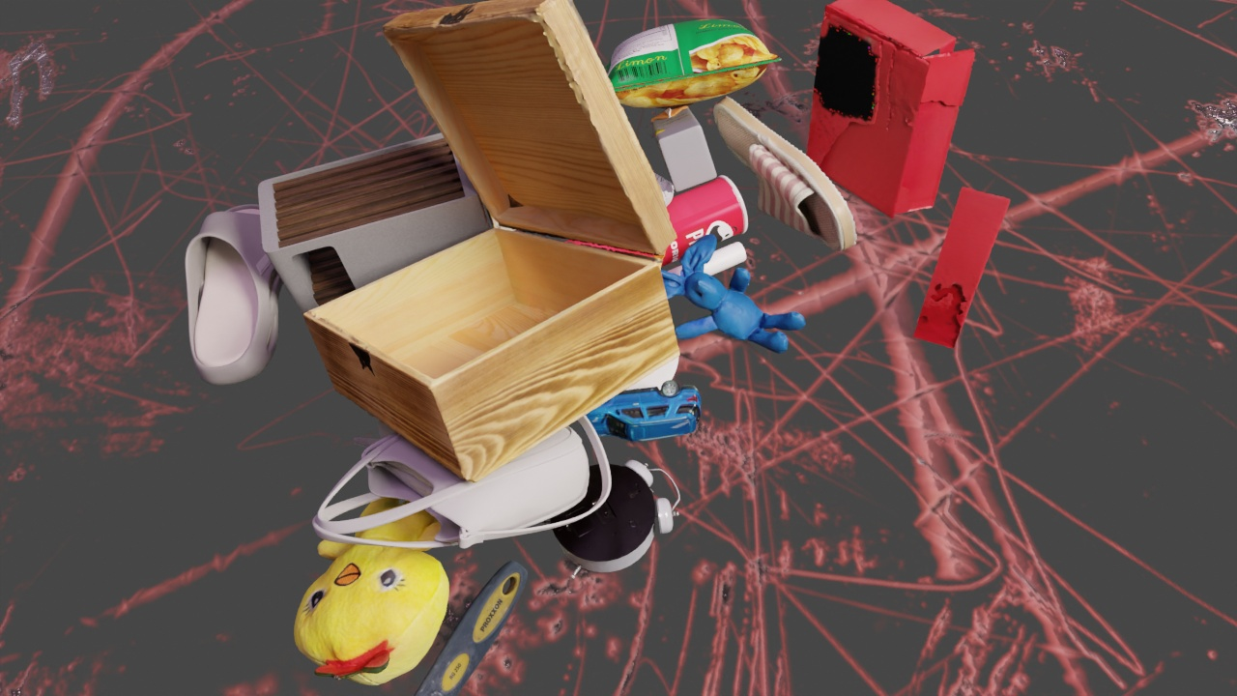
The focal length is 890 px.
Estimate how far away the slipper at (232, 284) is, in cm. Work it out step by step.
Opposite edges: (227, 209), (239, 382)
True span parallel to the image plane: about 19.5 cm
Apparent span = sqrt((239 - 227)^2 + (382 - 209)^2) = 173 px
Depth = focal length * true span / apparent span = 890 * 19.5 / 173 = 100.3 cm
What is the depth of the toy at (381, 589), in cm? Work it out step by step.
Opposite edges: (373, 528), (373, 686)
True span parallel to the image plane: about 13.5 cm
Apparent span = 686 - 528 = 158 px
Depth = focal length * true span / apparent span = 890 * 13.5 / 158 = 76.0 cm
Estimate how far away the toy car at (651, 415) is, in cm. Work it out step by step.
Opposite edges: (589, 421), (701, 398)
True span parallel to the image plane: about 11.0 cm
Apparent span = sqrt((701 - 589)^2 + (421 - 398)^2) = 114 px
Depth = focal length * true span / apparent span = 890 * 11.0 / 114 = 85.9 cm
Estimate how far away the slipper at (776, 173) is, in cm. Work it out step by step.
Opposite edges: (716, 125), (856, 231)
True span parallel to the image plane: about 19.6 cm
Apparent span = sqrt((856 - 716)^2 + (231 - 125)^2) = 176 px
Depth = focal length * true span / apparent span = 890 * 19.6 / 176 = 99.1 cm
